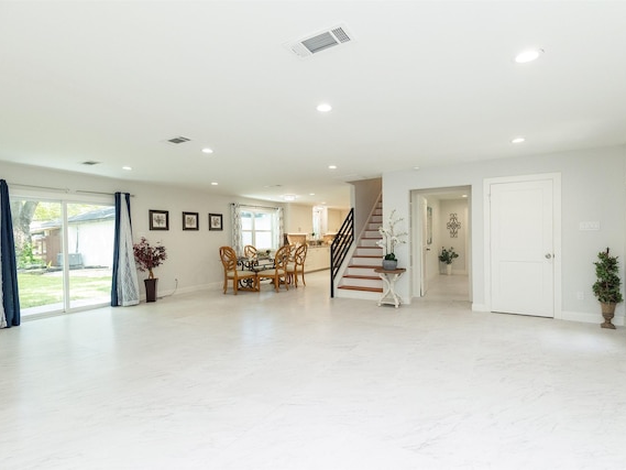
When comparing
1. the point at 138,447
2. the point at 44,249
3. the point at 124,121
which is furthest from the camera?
the point at 44,249

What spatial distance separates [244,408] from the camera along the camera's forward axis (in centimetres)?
255

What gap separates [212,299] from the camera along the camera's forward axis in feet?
23.3

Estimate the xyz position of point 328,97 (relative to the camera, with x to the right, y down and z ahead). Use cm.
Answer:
(13, -116, 287)

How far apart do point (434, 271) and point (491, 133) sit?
6.32m

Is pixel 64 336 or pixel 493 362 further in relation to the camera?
pixel 64 336

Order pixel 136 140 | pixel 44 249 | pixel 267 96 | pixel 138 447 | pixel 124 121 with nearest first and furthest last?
pixel 138 447
pixel 267 96
pixel 124 121
pixel 136 140
pixel 44 249

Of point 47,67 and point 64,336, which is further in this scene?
point 64,336

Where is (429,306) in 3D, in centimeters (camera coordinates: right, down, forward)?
(205, 125, 593)

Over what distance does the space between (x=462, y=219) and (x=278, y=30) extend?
31.6 ft

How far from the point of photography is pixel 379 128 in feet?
12.2

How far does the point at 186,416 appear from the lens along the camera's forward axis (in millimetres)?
2471

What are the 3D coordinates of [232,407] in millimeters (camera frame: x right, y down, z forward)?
(-597, 1289, 2575)

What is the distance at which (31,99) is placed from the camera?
2873 mm

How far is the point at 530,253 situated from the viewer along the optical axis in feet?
16.7

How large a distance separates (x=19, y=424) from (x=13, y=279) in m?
3.78

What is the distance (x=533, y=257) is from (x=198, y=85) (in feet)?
16.7

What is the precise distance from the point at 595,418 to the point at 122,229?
7.23m

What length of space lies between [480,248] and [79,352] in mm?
5684

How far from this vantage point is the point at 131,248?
6779 mm

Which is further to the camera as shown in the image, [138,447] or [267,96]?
[267,96]

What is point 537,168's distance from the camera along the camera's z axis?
5.02m

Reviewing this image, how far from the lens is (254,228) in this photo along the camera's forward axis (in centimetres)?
1041
